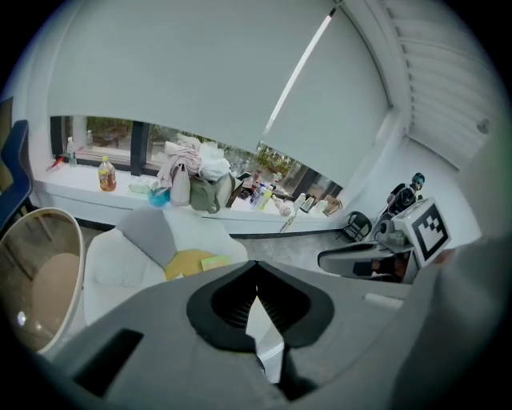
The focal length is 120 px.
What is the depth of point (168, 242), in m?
0.569
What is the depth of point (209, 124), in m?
0.643
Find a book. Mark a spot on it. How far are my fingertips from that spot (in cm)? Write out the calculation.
Where the fingertips would meet: at (266, 259), depth: about 11.0 cm
Book: at (216, 261), depth: about 61.3 cm
Forward = object depth - fingertip depth = 61.3 - 11.0 = 50.3 cm
Right of the fingertips: about -23.9 cm
Down from the fingertips: about 26.4 cm
Distance = sqrt(forward^2 + right^2 + down^2) = sqrt(50.3^2 + (-23.9)^2 + 26.4^2) = 61.6 cm
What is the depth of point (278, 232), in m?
1.389
